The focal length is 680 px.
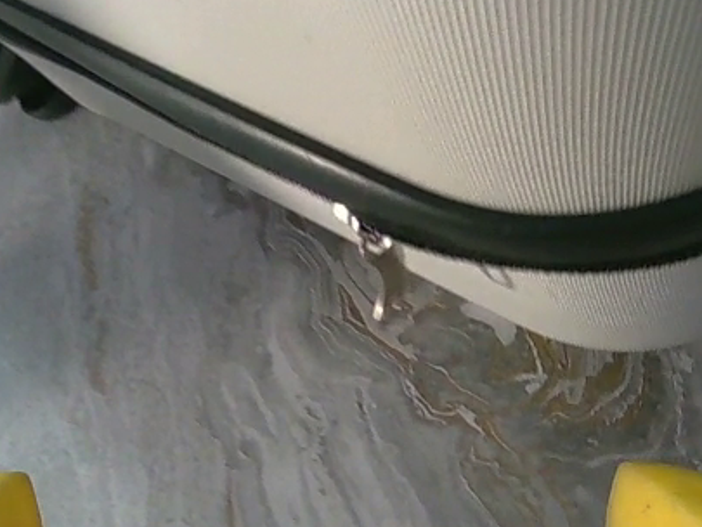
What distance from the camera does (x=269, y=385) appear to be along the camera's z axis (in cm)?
24.9

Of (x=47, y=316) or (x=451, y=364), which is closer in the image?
(x=451, y=364)

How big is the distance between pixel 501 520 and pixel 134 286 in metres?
0.185

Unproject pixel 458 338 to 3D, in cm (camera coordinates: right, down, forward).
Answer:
(3.6, 2.5, 22.9)

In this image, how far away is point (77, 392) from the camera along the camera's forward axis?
283mm

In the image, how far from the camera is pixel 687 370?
198 mm

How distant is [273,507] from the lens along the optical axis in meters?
0.226

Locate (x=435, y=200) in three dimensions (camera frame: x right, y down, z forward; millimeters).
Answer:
(15, -11, 120)

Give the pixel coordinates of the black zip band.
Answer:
[591, 245]

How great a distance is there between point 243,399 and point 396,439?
6.2cm

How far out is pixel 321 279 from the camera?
262 mm

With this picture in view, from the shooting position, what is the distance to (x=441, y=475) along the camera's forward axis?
210 millimetres

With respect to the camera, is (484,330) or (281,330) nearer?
(484,330)

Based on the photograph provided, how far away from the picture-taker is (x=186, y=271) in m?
0.292

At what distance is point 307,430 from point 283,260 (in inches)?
2.83

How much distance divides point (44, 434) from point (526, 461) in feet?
0.644

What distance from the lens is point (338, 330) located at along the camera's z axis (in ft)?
0.815

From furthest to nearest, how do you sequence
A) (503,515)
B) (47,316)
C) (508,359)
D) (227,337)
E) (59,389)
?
(47,316) > (59,389) > (227,337) > (508,359) > (503,515)
